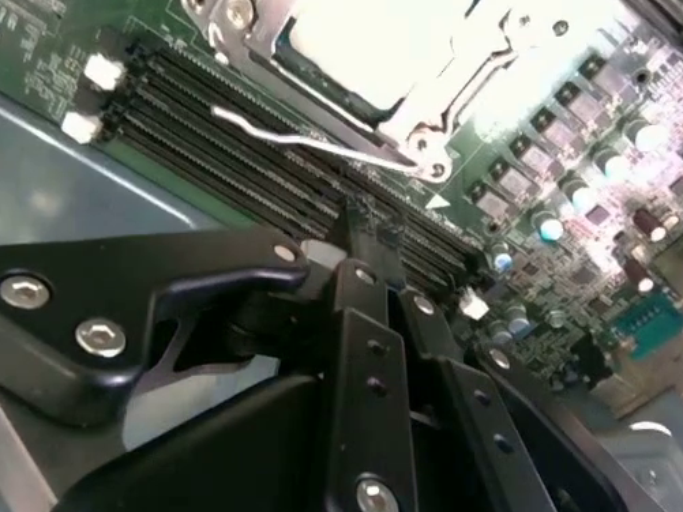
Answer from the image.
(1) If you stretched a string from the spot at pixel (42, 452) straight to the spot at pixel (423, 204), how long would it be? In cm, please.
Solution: 16 centimetres
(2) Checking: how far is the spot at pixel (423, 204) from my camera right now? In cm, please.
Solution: 20 centimetres
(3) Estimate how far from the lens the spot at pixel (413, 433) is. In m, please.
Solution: 0.09 metres
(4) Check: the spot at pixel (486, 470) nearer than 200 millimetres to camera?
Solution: yes
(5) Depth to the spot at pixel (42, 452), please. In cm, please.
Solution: 6 centimetres
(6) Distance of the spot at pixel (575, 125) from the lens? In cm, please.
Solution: 18 centimetres
